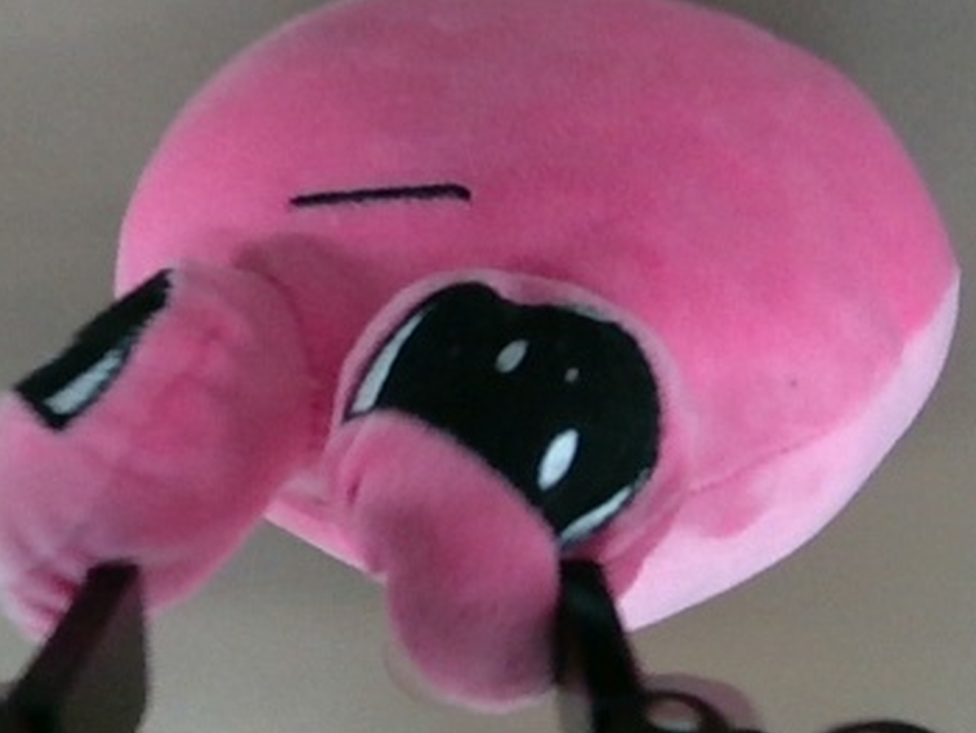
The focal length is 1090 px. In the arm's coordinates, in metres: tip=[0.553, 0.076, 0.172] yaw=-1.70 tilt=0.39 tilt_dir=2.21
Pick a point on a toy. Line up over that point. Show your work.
Toy: at (513, 275)
Where the gripper would land: (543, 206)
Gap right in the image ≈ 0.018 m, after correcting for the viewing angle (in raw pixels, the point is left of the landing spot)
Gap up in the image ≈ 0.044 m, after correcting for the viewing angle (in raw pixels, the point is below the landing spot)
Image right, in the arm's axes = (cos(yaw), sin(yaw)) = (cos(-1.70), sin(-1.70)) = (-0.129, -0.992)
Image up, in the arm's axes = (-sin(yaw), cos(yaw)) = (0.992, -0.129)
Move = gap right × image right + gap up × image up = 0.018 × (-0.129, -0.992) + 0.044 × (0.992, -0.129) = (0.041, -0.024) m
Goal = tip + move = (0.553, 0.076) + (0.041, -0.024) = (0.594, 0.052) m
Distance to move = √(0.041² + (-0.024)²) = 0.048 m
Lined up already (within 0.02 m)? 0.048 ≥ 0.02, so no
